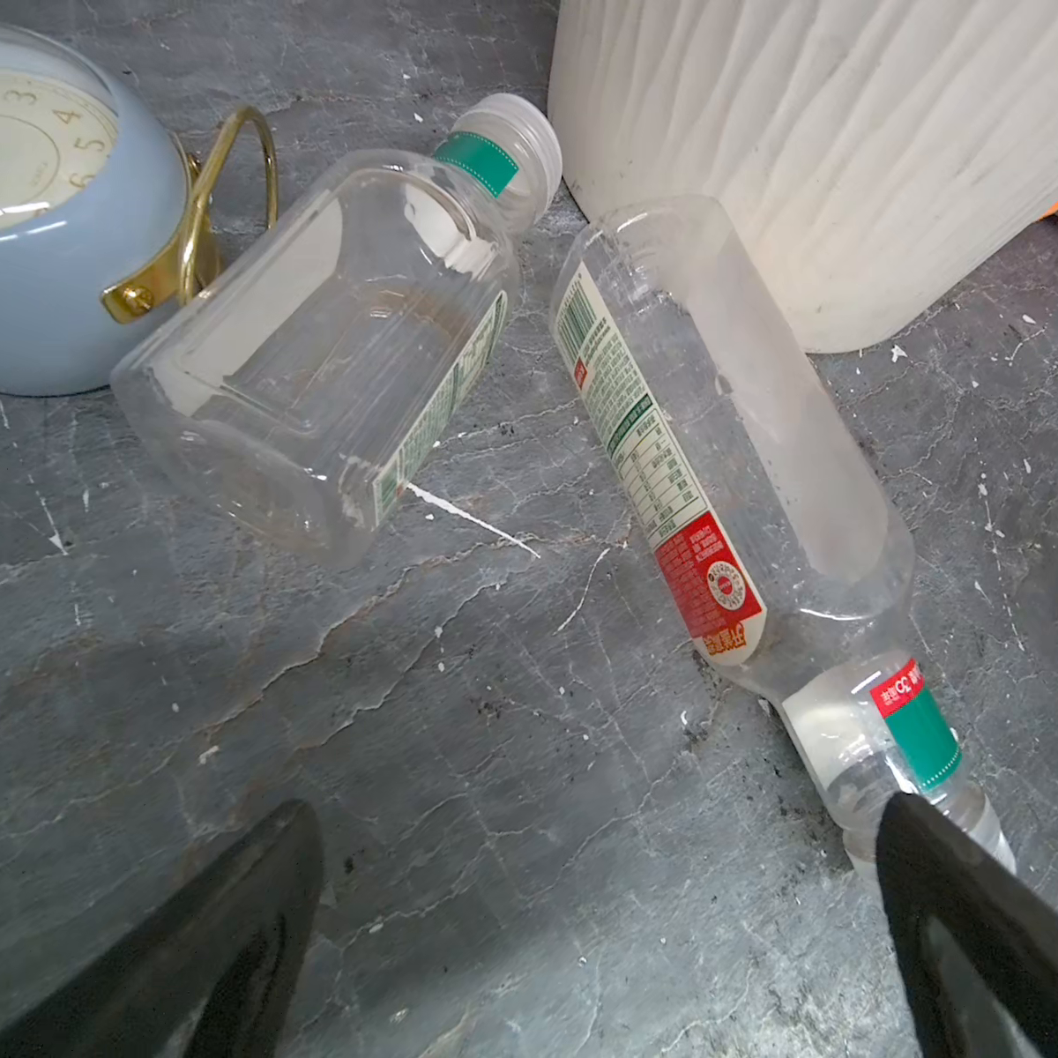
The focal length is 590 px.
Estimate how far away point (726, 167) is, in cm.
20.1
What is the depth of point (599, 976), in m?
0.16
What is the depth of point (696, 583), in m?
0.17
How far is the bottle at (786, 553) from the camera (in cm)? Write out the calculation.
True span ≈ 6.7 cm
Edge pixels: (677, 604), (890, 506)
Span in pixels = √((890 − 677)² + (604 − 506)²) = 234 px
Depth = focal length × true span / span in pixels = 590 × 6.7 / 234 = 16.9 cm
